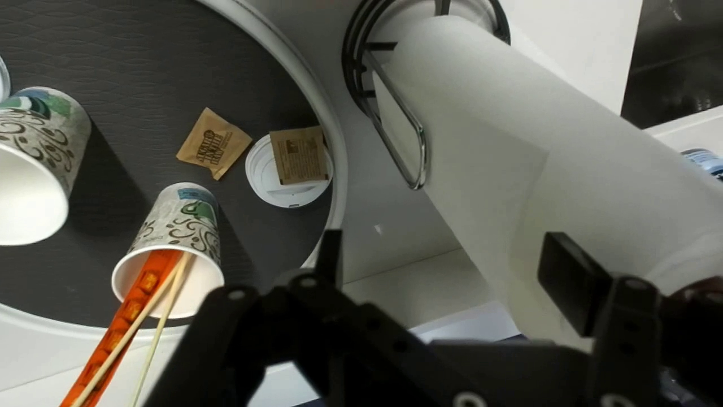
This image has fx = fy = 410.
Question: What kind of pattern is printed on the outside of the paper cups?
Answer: Dark swirls

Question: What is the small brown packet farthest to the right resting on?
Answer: It is resting on a round white lid.

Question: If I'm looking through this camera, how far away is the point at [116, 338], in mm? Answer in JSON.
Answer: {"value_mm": 344}

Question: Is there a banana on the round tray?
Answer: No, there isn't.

